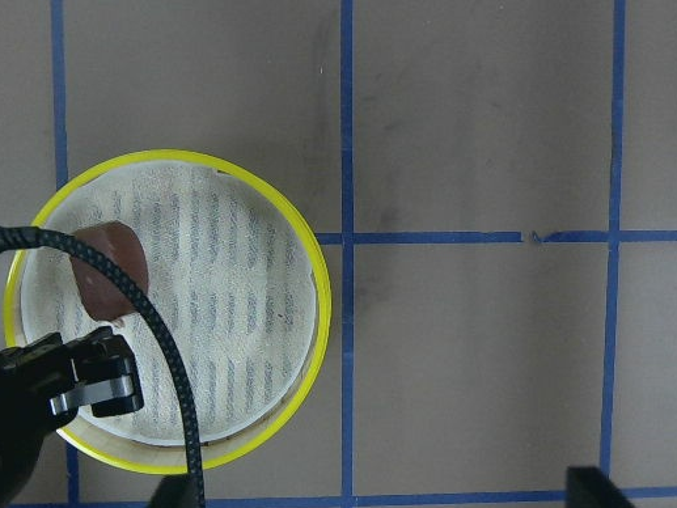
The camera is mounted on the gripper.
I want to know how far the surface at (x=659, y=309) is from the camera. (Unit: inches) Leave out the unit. 21.6
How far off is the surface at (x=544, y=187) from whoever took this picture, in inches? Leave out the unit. 21.1
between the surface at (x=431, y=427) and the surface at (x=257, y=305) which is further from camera surface at (x=431, y=427)
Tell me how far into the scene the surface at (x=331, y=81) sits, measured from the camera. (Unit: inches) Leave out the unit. 20.4
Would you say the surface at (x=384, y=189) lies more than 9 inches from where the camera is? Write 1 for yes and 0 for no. 1
